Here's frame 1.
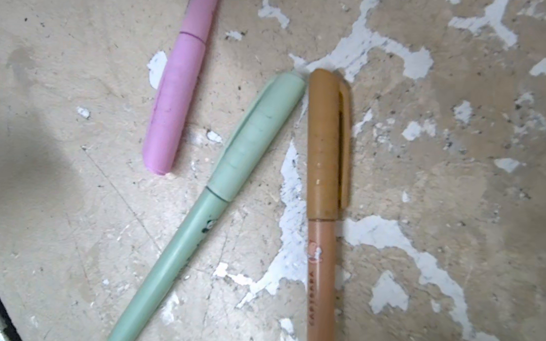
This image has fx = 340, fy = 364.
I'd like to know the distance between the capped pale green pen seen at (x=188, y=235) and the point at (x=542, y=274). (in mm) I get 143 millimeters.
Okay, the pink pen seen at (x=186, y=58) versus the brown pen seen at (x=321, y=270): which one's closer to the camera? The brown pen is nearer the lens.
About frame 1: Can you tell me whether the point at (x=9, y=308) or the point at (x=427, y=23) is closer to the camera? The nearer one is the point at (x=427, y=23).
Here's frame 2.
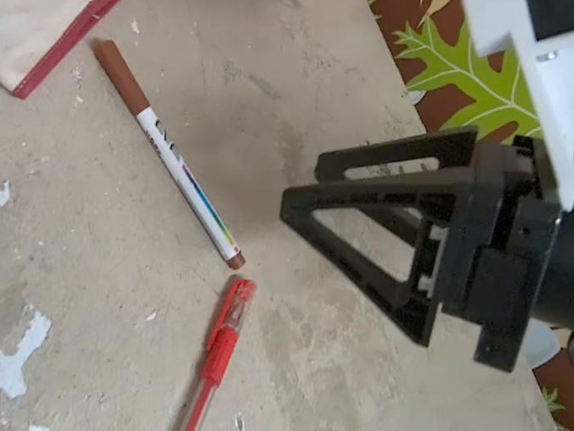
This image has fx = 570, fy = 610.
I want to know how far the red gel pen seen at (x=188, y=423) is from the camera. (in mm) The depth is 263 millimeters.
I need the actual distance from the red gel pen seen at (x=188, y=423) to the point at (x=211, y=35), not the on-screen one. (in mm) Around 252 millimeters.
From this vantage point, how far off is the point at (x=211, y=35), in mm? The depth is 400 millimeters.
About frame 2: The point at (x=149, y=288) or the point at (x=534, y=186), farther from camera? I'd go with the point at (x=149, y=288).
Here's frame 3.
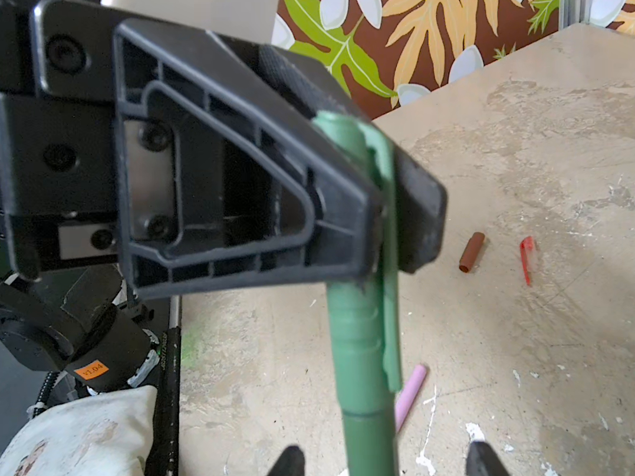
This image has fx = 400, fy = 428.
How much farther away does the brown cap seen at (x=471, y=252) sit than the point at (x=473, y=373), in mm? Something like 69 millimeters.
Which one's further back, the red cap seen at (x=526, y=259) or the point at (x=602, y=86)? The point at (x=602, y=86), it's more distant.
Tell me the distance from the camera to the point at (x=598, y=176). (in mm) It's roughly 369 millimeters from the lens.
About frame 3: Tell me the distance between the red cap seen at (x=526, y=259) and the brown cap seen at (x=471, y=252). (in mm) I get 49 millimeters.
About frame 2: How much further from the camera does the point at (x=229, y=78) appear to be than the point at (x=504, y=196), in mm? Depth difference is 169 millimeters.
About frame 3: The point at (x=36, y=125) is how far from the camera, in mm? It's about 111 millimeters away.
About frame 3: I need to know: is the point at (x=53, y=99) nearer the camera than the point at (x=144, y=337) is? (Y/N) Y
